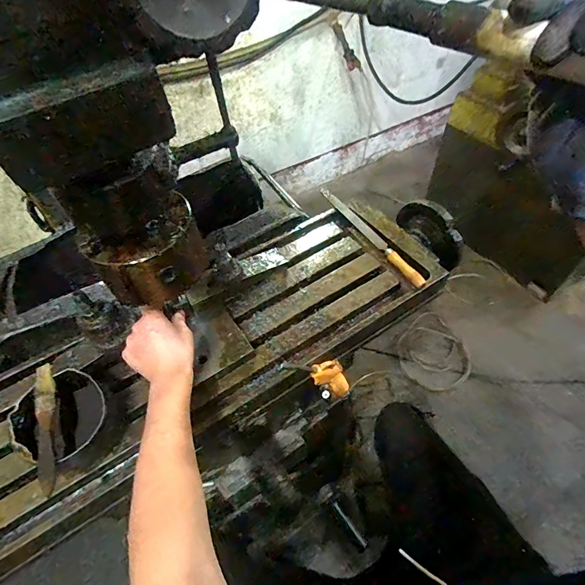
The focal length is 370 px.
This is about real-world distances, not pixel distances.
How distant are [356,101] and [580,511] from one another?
1.92 m

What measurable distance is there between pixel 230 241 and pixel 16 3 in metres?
0.45

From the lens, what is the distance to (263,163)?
1.91 m

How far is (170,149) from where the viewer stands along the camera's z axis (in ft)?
1.20

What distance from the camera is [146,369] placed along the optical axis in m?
0.44

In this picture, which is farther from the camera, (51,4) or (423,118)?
(423,118)

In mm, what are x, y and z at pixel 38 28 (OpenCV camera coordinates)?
(-152, -159, 222)

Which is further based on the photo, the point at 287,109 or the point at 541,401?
the point at 287,109

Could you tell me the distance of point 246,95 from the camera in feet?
5.20

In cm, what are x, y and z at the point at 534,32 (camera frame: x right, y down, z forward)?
(13.8, -14.8, 21.1)

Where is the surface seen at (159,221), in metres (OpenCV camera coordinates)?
(-0.146, -0.078, 0.405)

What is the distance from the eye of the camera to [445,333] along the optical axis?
1.48 m

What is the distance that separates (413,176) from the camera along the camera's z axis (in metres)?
2.25

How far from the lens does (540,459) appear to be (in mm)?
1240

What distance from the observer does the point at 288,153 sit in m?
1.92

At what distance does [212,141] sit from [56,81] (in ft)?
0.53

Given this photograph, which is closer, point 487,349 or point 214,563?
point 214,563

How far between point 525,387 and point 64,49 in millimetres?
1615

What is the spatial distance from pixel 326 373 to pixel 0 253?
1573 mm

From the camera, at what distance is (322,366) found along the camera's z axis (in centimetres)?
51.4

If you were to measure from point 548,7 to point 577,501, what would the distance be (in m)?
1.46

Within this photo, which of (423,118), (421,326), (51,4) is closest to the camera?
(51,4)

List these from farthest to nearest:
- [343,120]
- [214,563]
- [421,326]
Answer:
1. [343,120]
2. [421,326]
3. [214,563]
